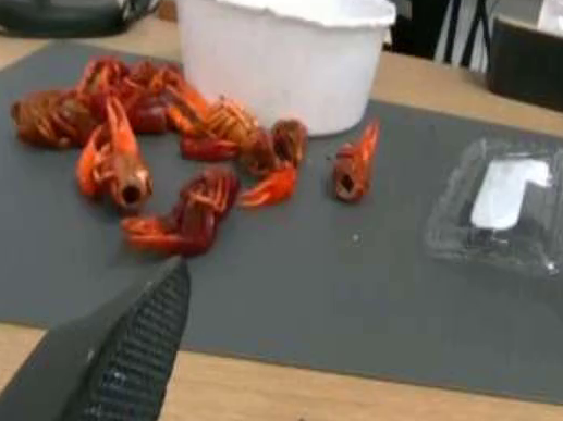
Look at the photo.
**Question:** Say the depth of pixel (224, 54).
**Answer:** ~473 millimeters.

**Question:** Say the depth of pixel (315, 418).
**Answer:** ~250 millimeters.

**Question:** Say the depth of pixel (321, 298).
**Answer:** ~317 millimeters.

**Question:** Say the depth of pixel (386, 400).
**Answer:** ~261 millimeters.

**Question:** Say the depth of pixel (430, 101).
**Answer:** ~653 millimeters.

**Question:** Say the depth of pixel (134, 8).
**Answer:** ~730 millimeters.

